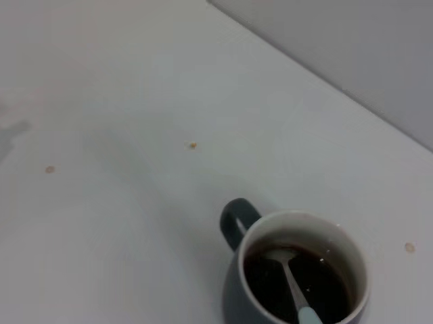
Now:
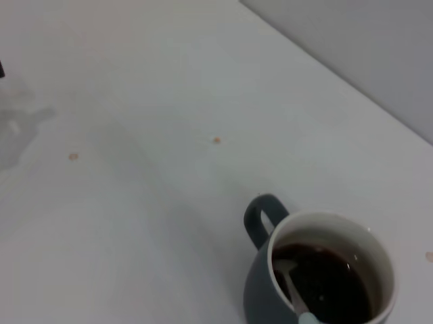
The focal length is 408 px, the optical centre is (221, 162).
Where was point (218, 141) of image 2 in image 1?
[193, 146]
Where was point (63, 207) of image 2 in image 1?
[40, 220]
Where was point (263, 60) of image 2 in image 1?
[239, 61]
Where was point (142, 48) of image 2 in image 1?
[117, 56]
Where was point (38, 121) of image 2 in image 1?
[14, 134]
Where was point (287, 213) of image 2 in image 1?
[259, 216]
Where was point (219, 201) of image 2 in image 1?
[196, 205]
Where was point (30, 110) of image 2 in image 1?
[5, 124]
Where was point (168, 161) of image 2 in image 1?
[144, 168]
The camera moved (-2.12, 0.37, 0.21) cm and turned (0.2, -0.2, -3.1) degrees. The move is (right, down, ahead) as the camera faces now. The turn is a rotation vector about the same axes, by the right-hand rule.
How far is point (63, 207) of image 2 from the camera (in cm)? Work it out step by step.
Same point in image 1: (40, 220)
Lens distortion: small
With the camera's turn undone = (40, 220) rotated by (-0.2, 0.2, 3.1) degrees = (39, 212)
Parallax in x = 39 - 63 = -24 px
Pixels from centre = 39 - 221 = -182 px
Depth = (focal length · move right - pixels from centre · move ahead) / parallax = (408 · (-2.12) - (-182) · 0.21) / (-24) = (-864.96 - (-38.22)) / (-24) = -826.74 / (-24) = 34.4 cm
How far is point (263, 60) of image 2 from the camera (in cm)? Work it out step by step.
Same point in image 1: (239, 61)
Lens distortion: small
With the camera's turn undone = (239, 61) rotated by (-0.2, 0.2, 3.1) degrees = (246, 64)
Parallax in x = 246 - 263 = -17 px
Pixels from centre = 246 - 221 = 25 px
Depth = (focal length · move right - pixels from centre · move ahead) / parallax = (408 · (-2.12) - 25 · 0.21) / (-17) = (-864.96 - 5.25) / (-17) = -870.21 / (-17) = 51.2 cm
